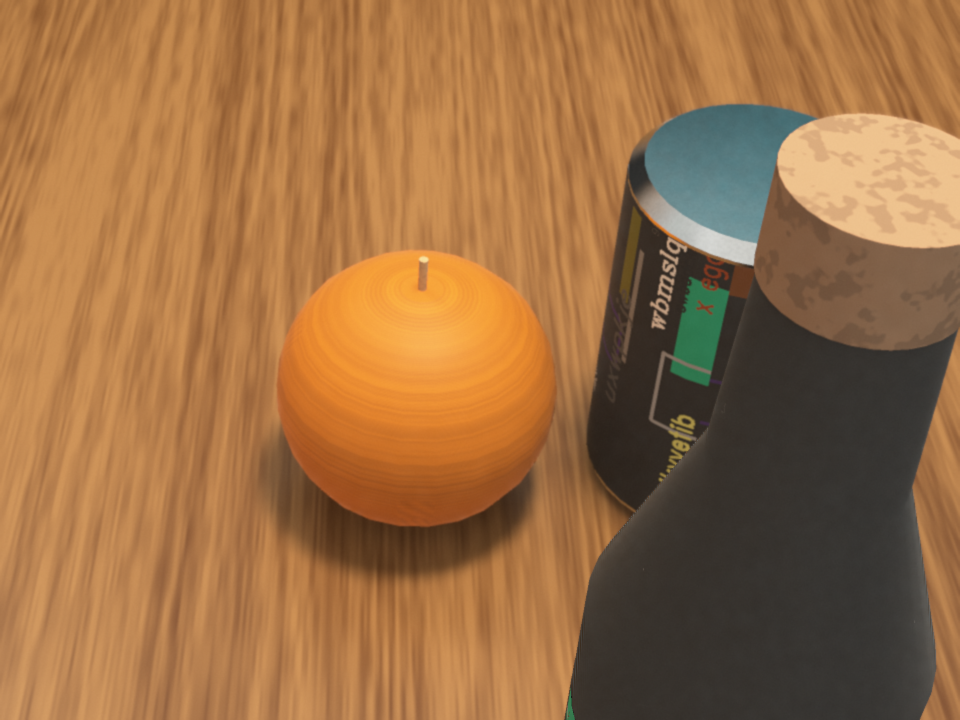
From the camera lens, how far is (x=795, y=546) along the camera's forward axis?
0.747 ft

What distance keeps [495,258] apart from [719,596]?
13.06 inches

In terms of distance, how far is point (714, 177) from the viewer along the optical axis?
1.350 ft

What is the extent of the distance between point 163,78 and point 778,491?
1.516ft

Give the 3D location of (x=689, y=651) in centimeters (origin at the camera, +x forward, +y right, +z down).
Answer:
(24.1, 3.3, 4.5)

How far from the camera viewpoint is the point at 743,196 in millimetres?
406

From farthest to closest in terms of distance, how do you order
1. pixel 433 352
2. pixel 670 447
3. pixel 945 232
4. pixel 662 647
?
pixel 670 447 > pixel 433 352 > pixel 662 647 > pixel 945 232

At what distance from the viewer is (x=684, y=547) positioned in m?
0.239

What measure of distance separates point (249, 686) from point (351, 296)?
10.9cm

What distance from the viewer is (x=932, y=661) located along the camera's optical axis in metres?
0.256

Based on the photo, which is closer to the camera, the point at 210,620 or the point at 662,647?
the point at 662,647

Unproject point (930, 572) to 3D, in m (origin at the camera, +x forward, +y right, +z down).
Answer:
(0.460, 0.134, 0.063)

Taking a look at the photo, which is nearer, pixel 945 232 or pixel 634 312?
pixel 945 232

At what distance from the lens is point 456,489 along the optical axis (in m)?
0.423

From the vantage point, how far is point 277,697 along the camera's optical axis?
0.412 metres

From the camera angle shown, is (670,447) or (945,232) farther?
(670,447)

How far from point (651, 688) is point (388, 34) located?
1.536 feet

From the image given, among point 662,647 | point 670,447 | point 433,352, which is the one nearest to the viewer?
point 662,647

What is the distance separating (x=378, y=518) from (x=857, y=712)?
0.216 metres

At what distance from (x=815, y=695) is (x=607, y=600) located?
0.124ft

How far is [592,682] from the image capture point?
26.1 cm

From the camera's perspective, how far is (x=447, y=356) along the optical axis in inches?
16.26

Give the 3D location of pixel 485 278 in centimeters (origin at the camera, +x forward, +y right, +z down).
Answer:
(43.7, 0.2, -2.3)
